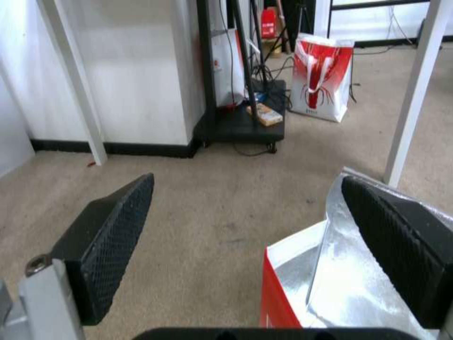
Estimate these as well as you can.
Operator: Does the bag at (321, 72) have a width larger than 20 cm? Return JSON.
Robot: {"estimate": true}
